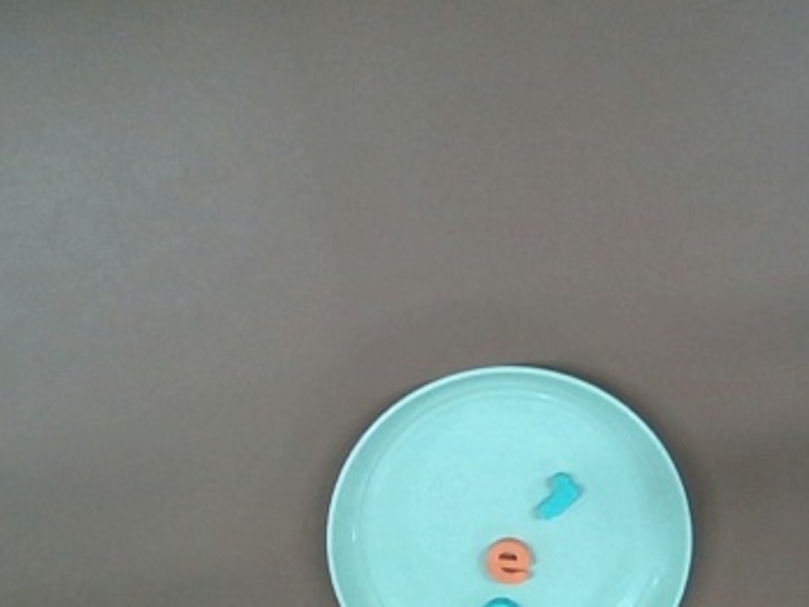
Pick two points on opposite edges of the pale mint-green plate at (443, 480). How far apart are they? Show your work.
Real size ~ 19.8 cm
Opposite edges: (328, 539), (689, 539)
Apparent size = 689 - 328 = 361 px
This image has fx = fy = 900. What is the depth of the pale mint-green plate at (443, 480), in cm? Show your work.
Depth = focal length * real size / apparent size = 900 * 19.8 / 361 = 49.4 cm
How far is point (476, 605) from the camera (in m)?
0.514
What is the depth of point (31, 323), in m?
0.496
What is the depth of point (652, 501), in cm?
49.4
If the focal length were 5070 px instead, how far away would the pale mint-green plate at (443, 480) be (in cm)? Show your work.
Depth = focal length * real size / apparent size = 5070 * 19.8 / 361 = 278.1 cm
